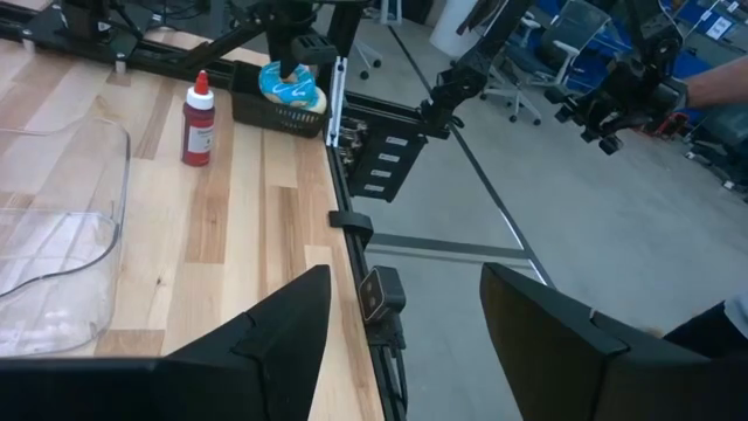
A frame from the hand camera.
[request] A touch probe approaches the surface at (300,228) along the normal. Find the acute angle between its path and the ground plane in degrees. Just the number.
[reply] 90
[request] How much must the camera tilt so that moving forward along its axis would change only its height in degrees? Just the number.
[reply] 52
